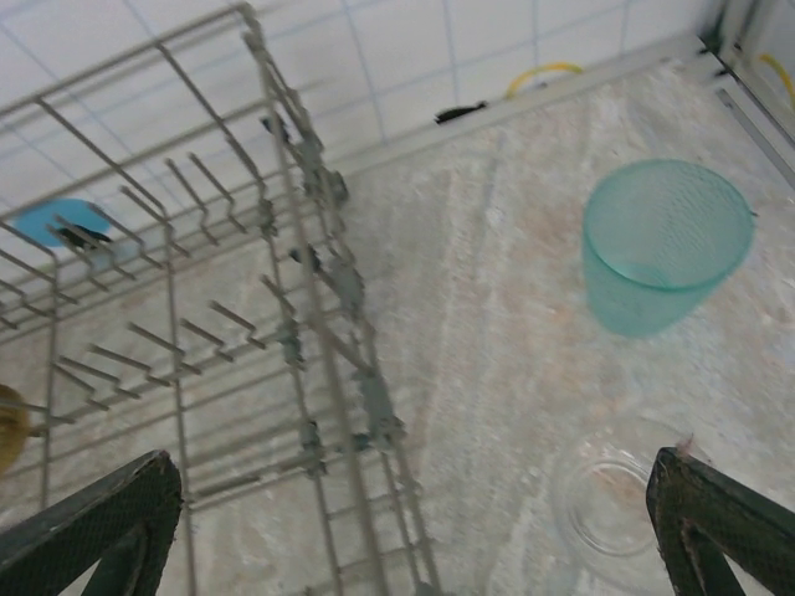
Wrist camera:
Along where the gripper points, the separation between its tips and the pale green tumbler at (665, 242) is 22.1 cm.
